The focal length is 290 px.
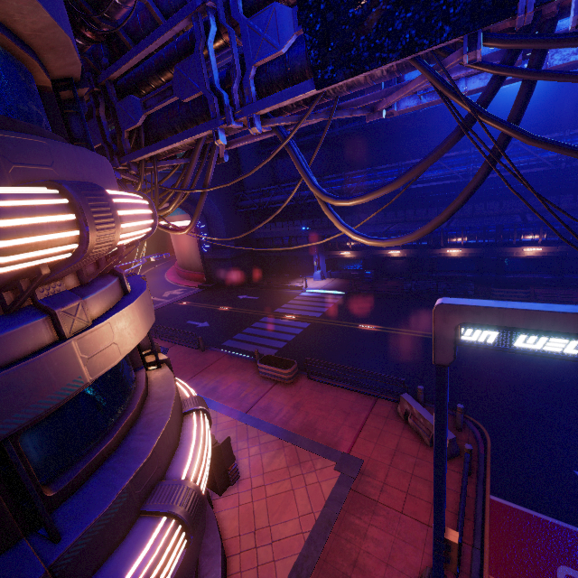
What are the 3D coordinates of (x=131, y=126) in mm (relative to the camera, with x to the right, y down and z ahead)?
(-4516, -4645, 8281)

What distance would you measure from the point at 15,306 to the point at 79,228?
43.8 inches

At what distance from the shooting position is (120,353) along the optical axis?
14.1ft

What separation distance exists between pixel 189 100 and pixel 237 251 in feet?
92.3

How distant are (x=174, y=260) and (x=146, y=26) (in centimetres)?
6011

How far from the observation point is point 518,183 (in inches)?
867

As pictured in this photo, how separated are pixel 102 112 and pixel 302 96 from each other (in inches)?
286

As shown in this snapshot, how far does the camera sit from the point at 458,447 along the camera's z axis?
9.62 m

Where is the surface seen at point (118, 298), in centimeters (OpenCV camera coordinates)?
(-297, 17, 504)

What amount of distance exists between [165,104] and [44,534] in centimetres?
872

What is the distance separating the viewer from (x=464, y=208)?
76.8ft

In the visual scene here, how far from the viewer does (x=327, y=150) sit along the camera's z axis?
3231 centimetres

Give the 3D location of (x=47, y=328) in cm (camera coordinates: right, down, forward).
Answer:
(-291, 47, 348)

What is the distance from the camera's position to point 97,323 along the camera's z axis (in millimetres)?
3994

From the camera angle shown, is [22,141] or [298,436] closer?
[22,141]

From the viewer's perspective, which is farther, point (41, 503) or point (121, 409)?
point (121, 409)

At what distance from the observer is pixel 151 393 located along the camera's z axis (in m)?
6.11

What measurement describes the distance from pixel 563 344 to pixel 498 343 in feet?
2.12

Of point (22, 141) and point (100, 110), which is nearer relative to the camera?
point (22, 141)

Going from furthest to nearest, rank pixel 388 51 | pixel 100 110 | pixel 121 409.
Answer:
pixel 100 110, pixel 121 409, pixel 388 51

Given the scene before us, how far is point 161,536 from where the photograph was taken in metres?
4.11

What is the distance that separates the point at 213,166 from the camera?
27.5ft

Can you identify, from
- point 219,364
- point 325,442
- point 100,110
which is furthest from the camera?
point 219,364
